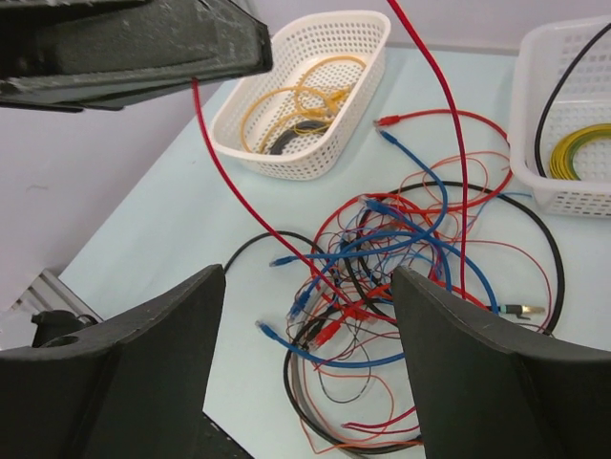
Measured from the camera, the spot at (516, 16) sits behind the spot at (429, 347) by 479 millimeters.
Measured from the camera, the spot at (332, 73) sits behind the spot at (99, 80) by 621 millimeters.
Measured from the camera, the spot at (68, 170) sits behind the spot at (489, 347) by 639 millimeters.
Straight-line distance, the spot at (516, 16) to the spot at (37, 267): 964 millimeters.
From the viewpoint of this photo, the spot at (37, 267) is 724 millimeters away.
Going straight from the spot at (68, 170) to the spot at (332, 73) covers 545 millimeters.
